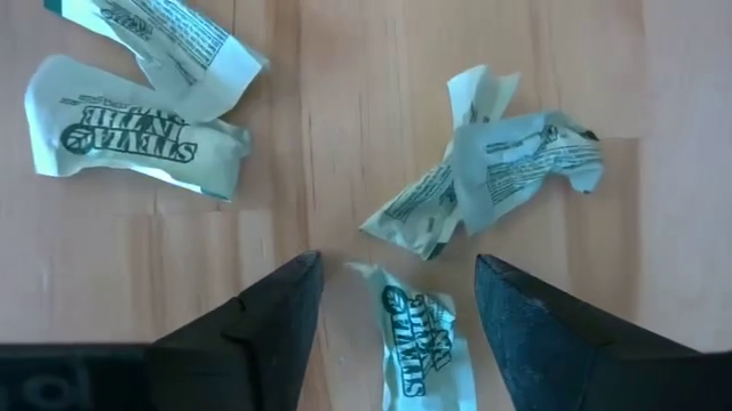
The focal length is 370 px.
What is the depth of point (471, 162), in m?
0.107
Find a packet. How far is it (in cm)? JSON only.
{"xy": [103, 125], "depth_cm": 9.4}
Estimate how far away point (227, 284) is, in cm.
10.2
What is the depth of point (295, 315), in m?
0.080
